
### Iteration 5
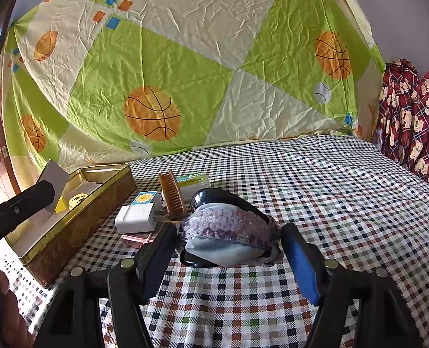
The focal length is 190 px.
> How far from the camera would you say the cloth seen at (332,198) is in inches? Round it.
9 inches
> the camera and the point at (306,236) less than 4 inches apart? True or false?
false

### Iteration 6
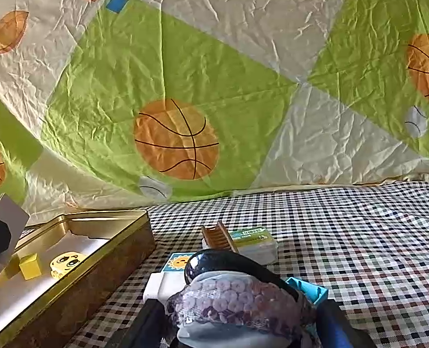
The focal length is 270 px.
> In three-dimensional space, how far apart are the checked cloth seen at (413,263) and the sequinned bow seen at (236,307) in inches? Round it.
10 inches
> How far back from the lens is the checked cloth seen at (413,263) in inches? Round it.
9 inches
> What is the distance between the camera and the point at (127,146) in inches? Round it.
20 inches

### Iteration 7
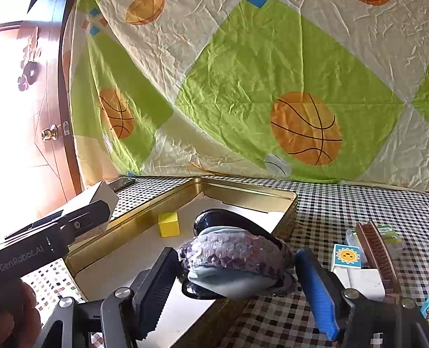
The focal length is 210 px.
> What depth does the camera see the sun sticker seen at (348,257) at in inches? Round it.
7 inches
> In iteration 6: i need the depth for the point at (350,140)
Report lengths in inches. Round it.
18 inches

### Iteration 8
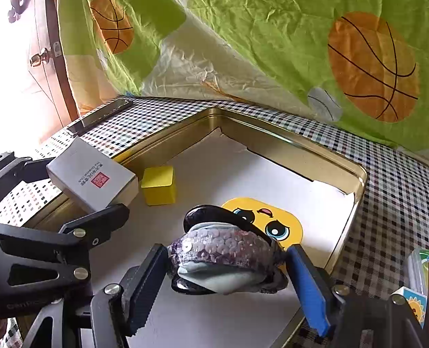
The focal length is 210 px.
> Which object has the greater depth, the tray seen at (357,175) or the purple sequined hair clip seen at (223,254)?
the tray
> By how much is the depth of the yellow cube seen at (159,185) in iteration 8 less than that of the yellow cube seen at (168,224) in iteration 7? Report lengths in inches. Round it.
4 inches
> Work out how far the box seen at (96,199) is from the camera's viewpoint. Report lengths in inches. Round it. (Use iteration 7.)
6 inches

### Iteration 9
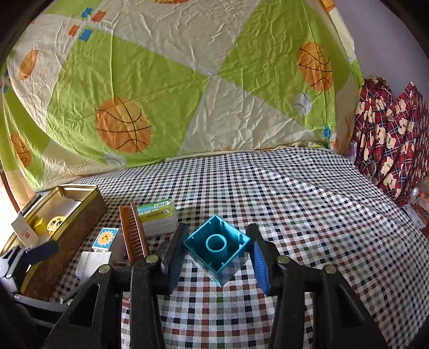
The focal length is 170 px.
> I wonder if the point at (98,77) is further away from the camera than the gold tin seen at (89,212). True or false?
true
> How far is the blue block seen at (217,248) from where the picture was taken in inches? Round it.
4 inches
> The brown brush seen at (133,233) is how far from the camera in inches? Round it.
7 inches
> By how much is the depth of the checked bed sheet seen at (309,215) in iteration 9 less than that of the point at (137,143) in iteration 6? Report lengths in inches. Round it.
11 inches
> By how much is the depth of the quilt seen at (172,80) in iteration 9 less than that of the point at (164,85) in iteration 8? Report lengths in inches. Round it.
4 inches
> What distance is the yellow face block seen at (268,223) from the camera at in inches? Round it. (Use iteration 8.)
5 inches
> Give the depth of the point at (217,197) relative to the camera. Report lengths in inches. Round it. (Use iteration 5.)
4 inches
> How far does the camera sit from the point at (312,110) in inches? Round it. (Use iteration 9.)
15 inches
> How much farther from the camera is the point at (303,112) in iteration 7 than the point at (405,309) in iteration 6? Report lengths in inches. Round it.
9 inches
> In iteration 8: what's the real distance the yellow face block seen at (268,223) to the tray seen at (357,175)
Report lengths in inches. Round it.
4 inches
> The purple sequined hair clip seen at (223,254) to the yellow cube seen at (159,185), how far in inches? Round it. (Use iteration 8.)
4 inches
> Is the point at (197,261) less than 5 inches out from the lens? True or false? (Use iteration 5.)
true
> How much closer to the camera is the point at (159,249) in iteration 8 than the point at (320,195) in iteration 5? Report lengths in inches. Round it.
6 inches
